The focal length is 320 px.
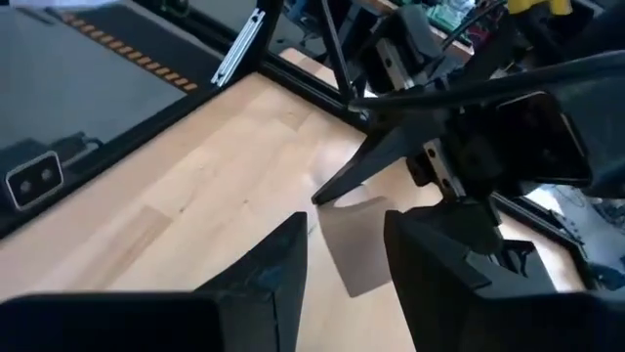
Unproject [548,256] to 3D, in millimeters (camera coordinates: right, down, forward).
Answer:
(435, 152, 576)

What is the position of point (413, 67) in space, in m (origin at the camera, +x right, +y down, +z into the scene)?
(0.058, -0.060, 0.179)

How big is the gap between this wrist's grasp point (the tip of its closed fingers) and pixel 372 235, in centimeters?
1.7

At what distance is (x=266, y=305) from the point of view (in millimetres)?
55

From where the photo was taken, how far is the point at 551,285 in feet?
0.546

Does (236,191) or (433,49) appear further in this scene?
(236,191)

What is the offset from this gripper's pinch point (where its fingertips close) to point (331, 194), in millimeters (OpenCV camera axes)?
(0, -8, 56)

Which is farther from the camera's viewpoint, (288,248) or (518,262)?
(518,262)

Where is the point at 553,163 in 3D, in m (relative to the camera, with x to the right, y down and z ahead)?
(0.114, -0.005, 0.148)

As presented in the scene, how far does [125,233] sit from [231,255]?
0.345 ft

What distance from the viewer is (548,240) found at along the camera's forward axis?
2.021 feet

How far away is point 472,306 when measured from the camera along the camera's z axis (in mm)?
57

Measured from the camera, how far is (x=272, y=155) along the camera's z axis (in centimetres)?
47.2

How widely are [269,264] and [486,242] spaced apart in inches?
5.60

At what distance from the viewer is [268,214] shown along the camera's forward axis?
393mm

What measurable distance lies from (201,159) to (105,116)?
0.130 m

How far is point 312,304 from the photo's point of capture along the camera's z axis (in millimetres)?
333

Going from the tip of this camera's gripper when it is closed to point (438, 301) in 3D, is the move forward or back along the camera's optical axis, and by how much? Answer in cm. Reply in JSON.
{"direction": "back", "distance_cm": 4.1}

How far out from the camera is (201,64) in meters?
0.571

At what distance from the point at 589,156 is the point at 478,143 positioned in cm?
5.0

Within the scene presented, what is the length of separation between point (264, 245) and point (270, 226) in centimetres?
30.8

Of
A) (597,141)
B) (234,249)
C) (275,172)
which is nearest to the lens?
(597,141)

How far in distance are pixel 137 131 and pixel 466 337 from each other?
425 mm

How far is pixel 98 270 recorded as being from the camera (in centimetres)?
27.5

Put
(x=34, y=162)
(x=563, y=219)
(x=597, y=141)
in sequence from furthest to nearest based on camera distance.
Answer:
(x=563, y=219)
(x=34, y=162)
(x=597, y=141)

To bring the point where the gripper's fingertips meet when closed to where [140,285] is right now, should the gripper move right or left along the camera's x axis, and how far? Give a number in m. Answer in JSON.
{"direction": "left", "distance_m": 0.163}

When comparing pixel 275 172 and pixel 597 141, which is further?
pixel 275 172
